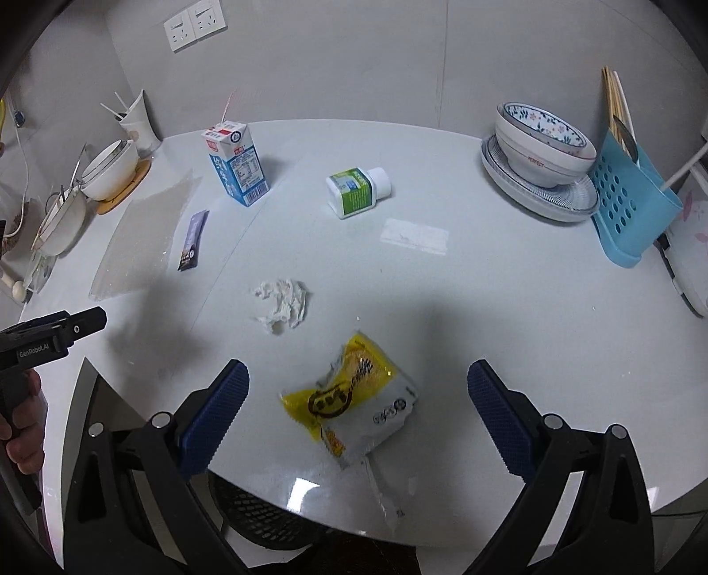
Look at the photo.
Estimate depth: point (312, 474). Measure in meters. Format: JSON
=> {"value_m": 0.178}
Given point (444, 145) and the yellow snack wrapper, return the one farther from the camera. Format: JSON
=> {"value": "point (444, 145)"}
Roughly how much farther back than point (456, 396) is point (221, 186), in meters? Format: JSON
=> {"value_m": 0.165}
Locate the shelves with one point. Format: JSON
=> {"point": null}
